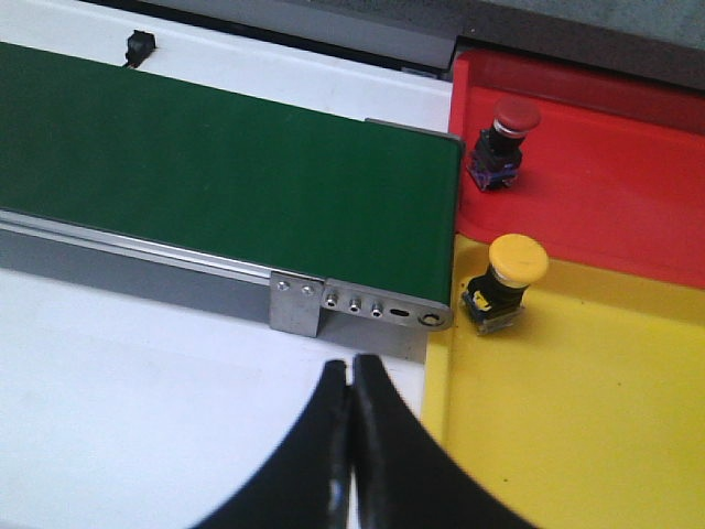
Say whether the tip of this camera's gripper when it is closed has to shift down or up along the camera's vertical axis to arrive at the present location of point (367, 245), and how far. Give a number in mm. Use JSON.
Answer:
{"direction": "up", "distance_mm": 36}

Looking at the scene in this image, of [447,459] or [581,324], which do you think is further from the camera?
[581,324]

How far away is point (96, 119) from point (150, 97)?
4.2cm

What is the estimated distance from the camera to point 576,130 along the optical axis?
1.793ft

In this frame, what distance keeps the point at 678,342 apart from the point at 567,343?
0.087 meters

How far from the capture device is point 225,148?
38.1cm

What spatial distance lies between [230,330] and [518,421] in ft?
0.662

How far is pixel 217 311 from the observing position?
38.3 cm

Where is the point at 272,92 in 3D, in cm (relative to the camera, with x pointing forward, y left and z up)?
(53.0, 7.5, 15.6)

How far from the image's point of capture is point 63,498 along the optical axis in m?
0.301

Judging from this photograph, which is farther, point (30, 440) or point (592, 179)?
point (592, 179)

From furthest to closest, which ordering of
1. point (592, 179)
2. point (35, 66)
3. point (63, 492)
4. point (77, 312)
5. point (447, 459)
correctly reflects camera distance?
point (592, 179) > point (35, 66) > point (77, 312) > point (63, 492) > point (447, 459)

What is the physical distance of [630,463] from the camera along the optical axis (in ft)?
1.148

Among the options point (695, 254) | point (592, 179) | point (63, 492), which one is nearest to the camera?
point (63, 492)

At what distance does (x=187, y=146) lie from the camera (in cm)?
37.8

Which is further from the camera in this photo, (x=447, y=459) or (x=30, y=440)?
(x=30, y=440)

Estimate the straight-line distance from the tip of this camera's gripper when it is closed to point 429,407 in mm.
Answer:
229

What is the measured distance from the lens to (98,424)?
32.7 centimetres

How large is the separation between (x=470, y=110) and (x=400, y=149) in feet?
0.587

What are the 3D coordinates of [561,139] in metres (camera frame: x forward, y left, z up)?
(0.536, -0.208, 0.110)

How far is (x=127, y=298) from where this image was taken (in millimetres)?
381

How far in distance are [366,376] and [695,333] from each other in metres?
0.408

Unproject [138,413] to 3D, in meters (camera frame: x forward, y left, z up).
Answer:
(0.334, 0.129, -0.099)

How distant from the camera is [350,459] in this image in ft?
0.292

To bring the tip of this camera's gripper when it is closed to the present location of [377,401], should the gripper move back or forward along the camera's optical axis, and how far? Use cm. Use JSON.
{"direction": "back", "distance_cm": 2.5}

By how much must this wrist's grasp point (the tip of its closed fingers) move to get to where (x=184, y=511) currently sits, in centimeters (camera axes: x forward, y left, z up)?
(18.8, 9.5, -11.3)

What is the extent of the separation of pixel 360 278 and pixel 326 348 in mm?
73
